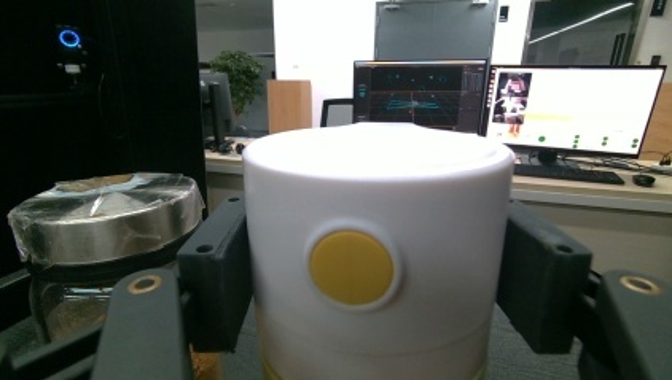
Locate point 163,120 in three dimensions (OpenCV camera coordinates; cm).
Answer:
(-67.3, -27.3, 134.4)

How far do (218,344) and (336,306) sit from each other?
1.21 inches

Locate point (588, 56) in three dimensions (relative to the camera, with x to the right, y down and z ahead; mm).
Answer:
(1956, -1038, 2676)

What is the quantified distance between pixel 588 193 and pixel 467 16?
2.259 m

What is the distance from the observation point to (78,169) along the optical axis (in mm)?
1269

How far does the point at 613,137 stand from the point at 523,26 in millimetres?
1803

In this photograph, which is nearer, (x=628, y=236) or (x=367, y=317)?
(x=367, y=317)

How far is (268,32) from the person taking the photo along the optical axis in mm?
4205

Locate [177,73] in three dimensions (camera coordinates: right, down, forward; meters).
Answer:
(-0.595, -0.437, 1.295)

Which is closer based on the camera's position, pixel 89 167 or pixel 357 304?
pixel 357 304

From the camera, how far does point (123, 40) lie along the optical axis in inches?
49.66

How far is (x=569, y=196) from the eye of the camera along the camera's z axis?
122.9 centimetres

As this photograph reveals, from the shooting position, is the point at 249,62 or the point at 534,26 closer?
the point at 534,26

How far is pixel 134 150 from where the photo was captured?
1333mm

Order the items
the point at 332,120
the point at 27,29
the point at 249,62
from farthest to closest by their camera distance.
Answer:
the point at 249,62 > the point at 332,120 > the point at 27,29

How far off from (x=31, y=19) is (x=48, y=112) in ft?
0.954

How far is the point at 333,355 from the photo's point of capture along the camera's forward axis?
7.0cm

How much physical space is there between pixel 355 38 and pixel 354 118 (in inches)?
81.12

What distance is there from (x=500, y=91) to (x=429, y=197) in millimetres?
1663

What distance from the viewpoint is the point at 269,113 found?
400.5cm

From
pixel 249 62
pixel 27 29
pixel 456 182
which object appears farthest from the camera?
pixel 249 62

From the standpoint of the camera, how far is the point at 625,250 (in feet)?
3.961

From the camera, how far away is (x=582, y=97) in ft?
4.555
